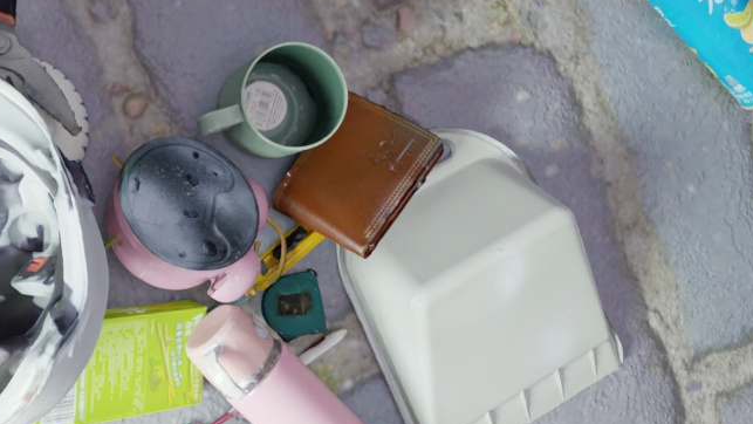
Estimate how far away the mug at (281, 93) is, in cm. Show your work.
Edges: (199, 117), (344, 116)
Physical size ≈ 11.6 cm
Size in the image = √((344 - 199)² + (117 - 116)²) = 145 px
Focal length ≈ 1070 px
Distance = focal length · physical size / size in the image = 1070 · 11.6 / 145 = 85.6 cm
